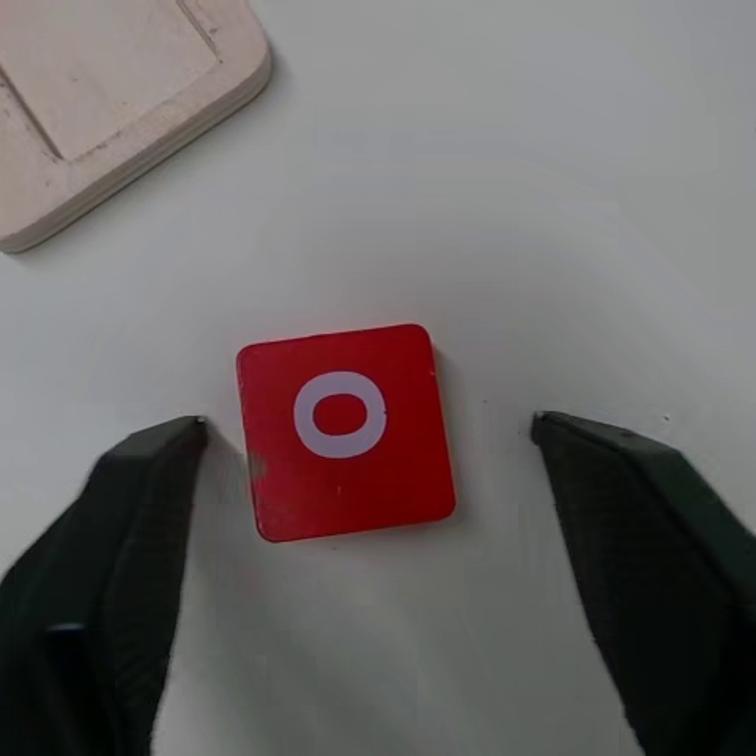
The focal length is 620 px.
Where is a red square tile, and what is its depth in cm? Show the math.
Location: (342, 410)
Edges: (331, 334), (358, 529)
Size in pixels = sqrt((358 - 331)^2 + (529 - 334)^2) = 197 px
Real size: about 3.3 cm
Distance from the camera = focal length * real size / size in pixels = 620 * 3.3 / 197 = 10.4 cm
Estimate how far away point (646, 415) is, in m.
0.12
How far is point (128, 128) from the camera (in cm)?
11.8
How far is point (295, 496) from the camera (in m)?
0.10
